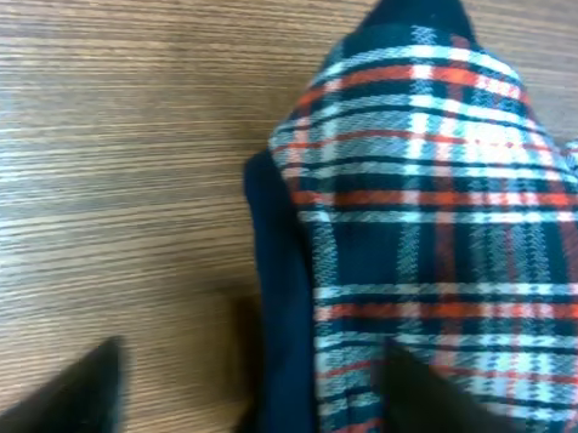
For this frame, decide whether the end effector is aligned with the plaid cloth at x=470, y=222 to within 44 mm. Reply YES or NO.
NO
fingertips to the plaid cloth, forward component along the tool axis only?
Roughly 32 mm
